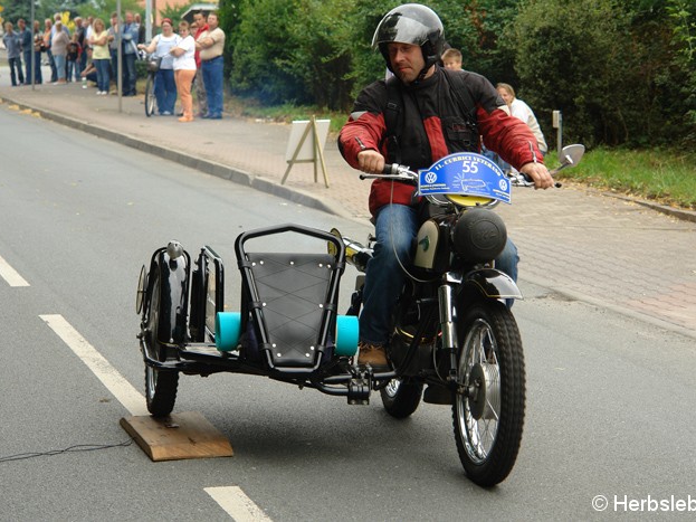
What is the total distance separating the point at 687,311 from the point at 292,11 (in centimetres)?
1824

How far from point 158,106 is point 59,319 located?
1855 cm

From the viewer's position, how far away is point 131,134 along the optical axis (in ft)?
72.1

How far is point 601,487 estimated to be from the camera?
5248 millimetres

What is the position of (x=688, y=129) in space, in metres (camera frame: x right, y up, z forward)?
(4.91, 1.90, 18.21)

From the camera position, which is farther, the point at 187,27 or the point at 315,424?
the point at 187,27

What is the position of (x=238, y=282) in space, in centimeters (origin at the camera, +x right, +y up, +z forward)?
(-85, -17, 988)

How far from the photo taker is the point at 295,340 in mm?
5302

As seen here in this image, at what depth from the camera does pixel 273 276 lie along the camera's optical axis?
5467 mm

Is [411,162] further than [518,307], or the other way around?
[518,307]

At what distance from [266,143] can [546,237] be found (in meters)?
9.52

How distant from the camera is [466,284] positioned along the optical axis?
521 centimetres

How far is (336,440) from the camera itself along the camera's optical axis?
19.1ft

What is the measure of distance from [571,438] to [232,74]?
22.9m

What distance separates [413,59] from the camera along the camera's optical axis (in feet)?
18.5

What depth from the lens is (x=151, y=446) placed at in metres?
5.48

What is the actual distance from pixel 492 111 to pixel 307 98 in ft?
69.1

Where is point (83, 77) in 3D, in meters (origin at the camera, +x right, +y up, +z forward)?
(-8.03, 5.56, 38.42)

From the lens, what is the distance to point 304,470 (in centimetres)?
536

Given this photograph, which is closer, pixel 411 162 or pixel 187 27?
pixel 411 162

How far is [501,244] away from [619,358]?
3.09 metres

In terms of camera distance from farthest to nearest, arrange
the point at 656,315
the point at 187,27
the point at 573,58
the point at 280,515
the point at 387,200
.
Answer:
the point at 187,27 > the point at 573,58 > the point at 656,315 > the point at 387,200 > the point at 280,515

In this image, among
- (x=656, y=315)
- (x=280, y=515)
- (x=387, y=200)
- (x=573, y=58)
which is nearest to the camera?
(x=280, y=515)
